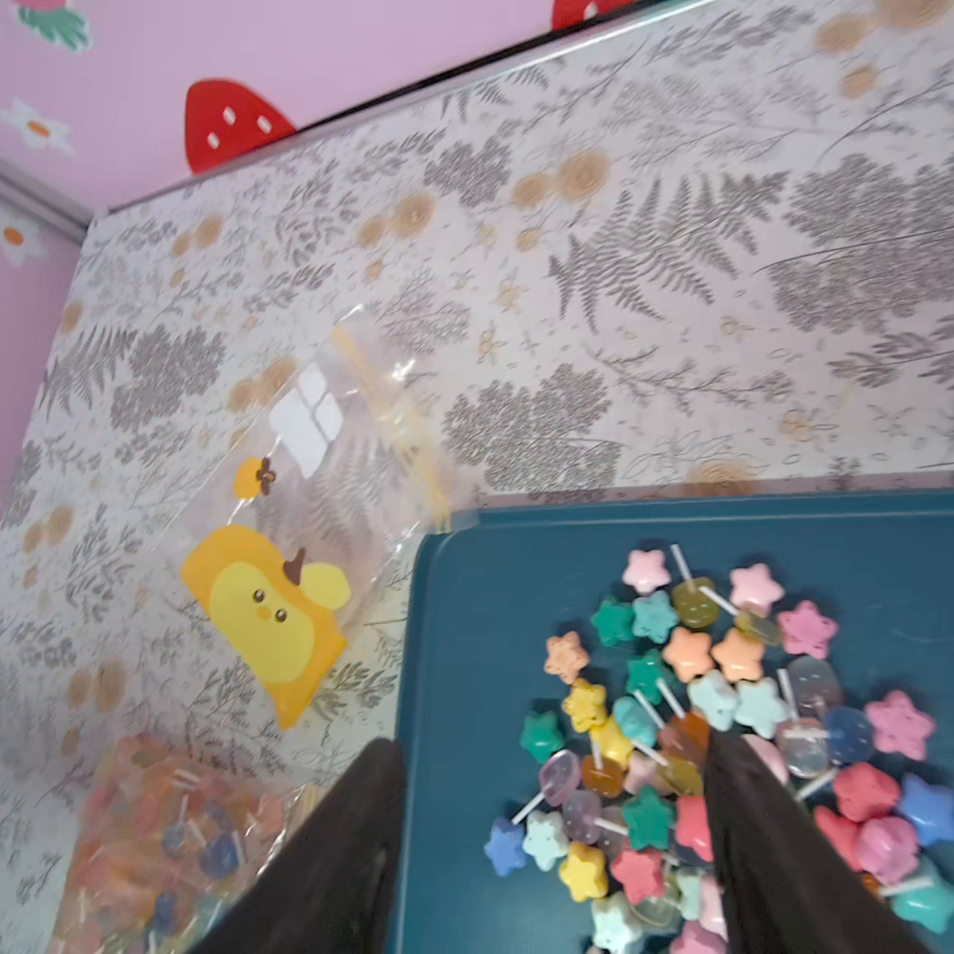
How far to the left or right of where the gripper is pointing is the ziploc bag at x=330, y=488? (in centimeters)
Answer:
left 16.8 cm
How far to the left or right of where the gripper is pointing is the green star at x=648, y=812? (in centimeters)
Answer:
right 4.2 cm
